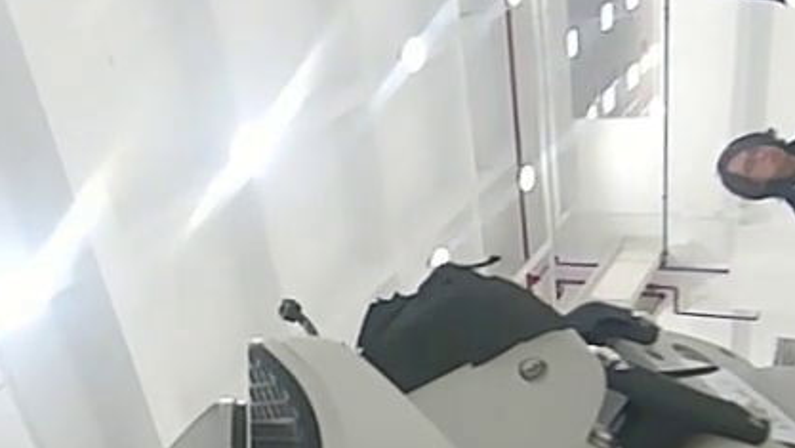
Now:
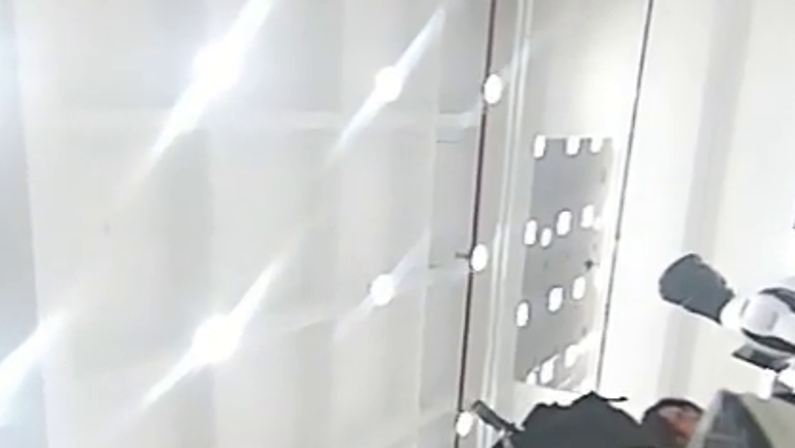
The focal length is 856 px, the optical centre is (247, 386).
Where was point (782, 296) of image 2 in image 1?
out of view
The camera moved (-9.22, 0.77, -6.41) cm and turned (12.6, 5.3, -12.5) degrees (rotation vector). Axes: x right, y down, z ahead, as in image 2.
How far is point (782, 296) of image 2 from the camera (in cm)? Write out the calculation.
Same point in image 1: out of view, so can't triangulate
Depth ≈ 275.8 cm
